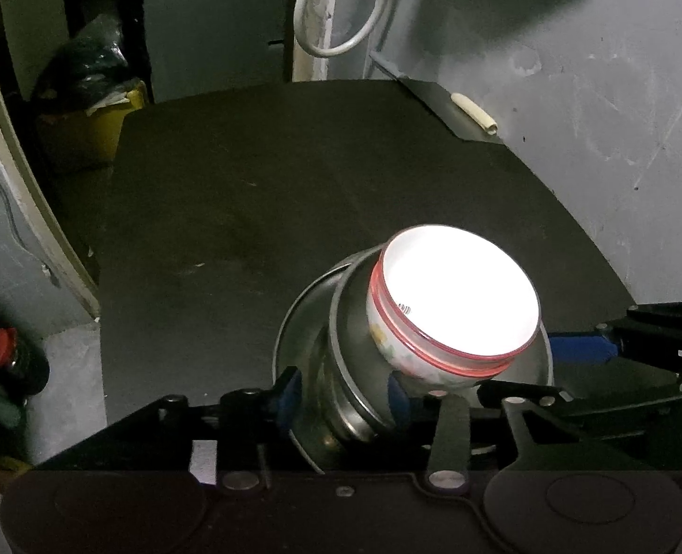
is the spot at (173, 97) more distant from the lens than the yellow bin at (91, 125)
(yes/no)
No.
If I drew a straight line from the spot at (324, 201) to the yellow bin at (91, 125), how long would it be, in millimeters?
1490 mm.
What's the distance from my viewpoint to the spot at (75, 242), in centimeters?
81.5 cm.
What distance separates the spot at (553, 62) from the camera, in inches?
11.8 in.
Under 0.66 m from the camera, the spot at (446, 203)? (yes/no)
Yes.
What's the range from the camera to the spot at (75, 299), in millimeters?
854 mm.
